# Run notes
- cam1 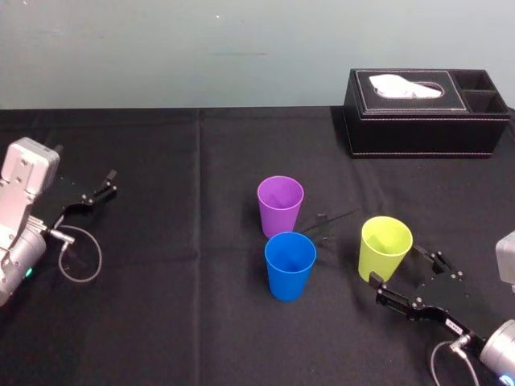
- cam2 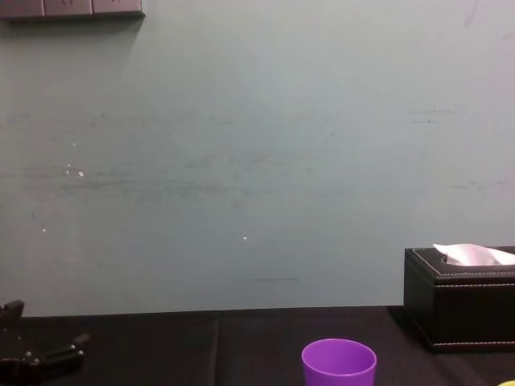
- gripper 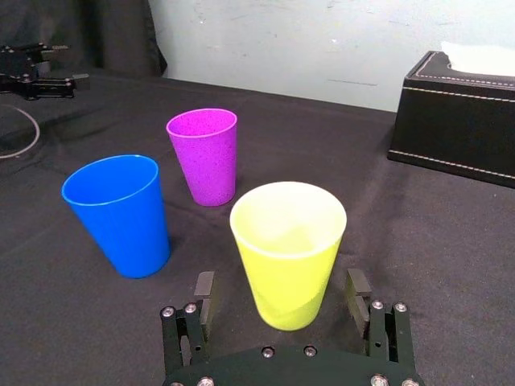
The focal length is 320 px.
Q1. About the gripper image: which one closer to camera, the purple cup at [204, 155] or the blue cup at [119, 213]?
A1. The blue cup.

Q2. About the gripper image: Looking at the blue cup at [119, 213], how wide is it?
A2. 0.057 m.

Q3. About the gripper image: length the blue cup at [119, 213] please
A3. 0.093 m.

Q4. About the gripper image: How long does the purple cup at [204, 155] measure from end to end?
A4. 0.096 m.

